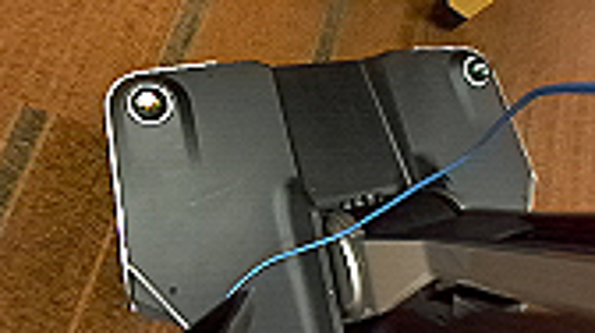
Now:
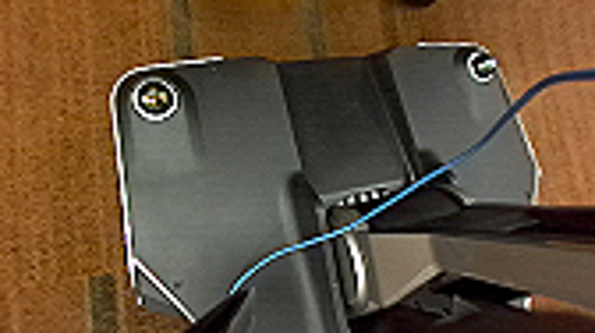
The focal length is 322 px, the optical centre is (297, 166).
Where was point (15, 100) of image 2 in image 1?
out of view
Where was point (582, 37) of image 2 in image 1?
out of view
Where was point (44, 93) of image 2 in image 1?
out of view
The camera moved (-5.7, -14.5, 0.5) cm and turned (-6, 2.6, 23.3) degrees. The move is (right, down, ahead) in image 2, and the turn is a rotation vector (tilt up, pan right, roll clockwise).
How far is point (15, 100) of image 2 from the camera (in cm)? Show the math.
In image 1: out of view, so can't triangulate
Depth by eye ≈ 61.5 cm
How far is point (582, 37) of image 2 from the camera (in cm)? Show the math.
In image 1: out of view, so can't triangulate
Depth by eye ≈ 107.5 cm
